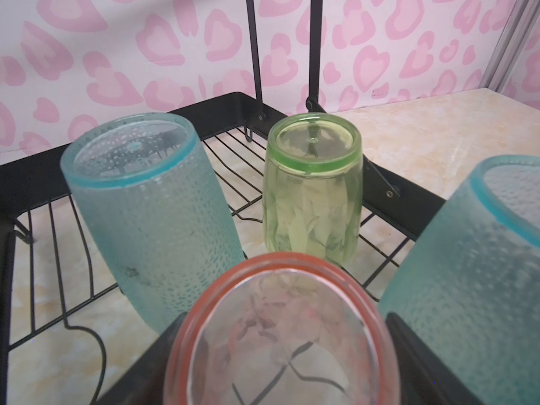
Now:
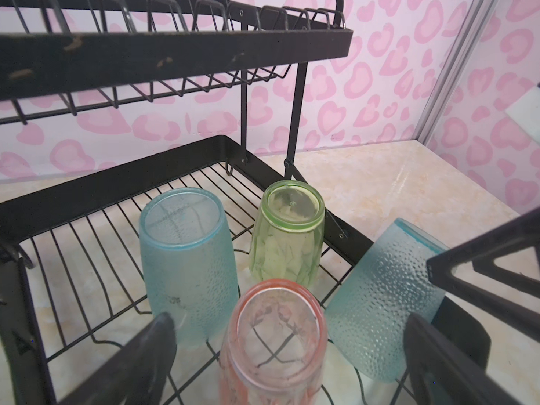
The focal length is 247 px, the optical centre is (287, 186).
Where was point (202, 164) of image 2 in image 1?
[217, 129]
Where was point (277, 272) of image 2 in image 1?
[295, 241]
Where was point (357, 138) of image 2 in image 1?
[405, 93]
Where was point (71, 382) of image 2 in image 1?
[44, 374]
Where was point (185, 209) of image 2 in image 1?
[142, 139]
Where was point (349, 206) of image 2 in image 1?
[399, 166]
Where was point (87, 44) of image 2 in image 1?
moved
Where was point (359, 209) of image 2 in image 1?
[413, 169]
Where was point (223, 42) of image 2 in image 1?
out of view
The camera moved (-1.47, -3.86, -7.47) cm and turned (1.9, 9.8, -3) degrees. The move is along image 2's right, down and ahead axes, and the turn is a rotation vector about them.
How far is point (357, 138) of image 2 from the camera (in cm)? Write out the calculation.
In image 1: (405, 93)
Lens distortion: small, but non-square pixels can throw off triangulation
Estimated depth ≈ 62.7 cm
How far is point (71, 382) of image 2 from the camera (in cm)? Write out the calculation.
In image 1: (44, 374)
Lens distortion: small, but non-square pixels can throw off triangulation
Estimated depth ≈ 20.3 cm
